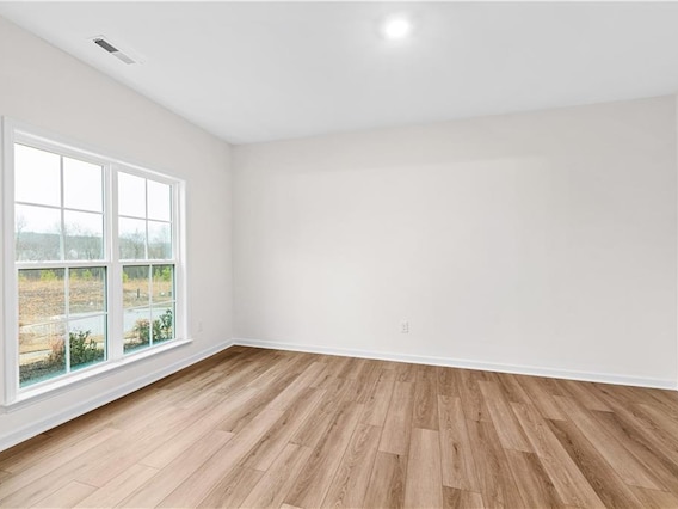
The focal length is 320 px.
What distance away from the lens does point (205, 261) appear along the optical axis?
3806mm

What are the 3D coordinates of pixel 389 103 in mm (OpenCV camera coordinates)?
(489, -1476, 3131)

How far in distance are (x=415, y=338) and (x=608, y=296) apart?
6.12ft

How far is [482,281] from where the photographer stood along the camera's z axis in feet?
11.4

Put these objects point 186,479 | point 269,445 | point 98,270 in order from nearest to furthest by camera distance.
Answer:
point 186,479 < point 269,445 < point 98,270

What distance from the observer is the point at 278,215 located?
13.6 feet

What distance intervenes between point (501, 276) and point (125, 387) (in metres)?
3.75

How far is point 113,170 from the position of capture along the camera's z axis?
2.70m

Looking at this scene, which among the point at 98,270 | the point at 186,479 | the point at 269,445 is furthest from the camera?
the point at 98,270

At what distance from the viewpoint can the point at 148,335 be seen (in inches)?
122

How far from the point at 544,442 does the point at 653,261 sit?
7.15ft

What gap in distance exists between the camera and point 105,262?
2.63 metres

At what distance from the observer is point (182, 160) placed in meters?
3.39

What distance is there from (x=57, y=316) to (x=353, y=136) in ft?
11.0

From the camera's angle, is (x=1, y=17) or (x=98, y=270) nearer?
(x=1, y=17)

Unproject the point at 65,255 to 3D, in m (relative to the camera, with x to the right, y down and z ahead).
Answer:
(-2.09, 0.00, 2.34)

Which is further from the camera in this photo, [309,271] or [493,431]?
[309,271]

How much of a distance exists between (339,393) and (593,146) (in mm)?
3387

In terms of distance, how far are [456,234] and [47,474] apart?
12.2 feet

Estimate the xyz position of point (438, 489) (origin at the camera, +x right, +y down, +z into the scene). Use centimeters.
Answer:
(52, 123, 168)

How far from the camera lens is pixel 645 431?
90.3 inches

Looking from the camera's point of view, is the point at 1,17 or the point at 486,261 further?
the point at 486,261

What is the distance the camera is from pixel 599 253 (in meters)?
3.18
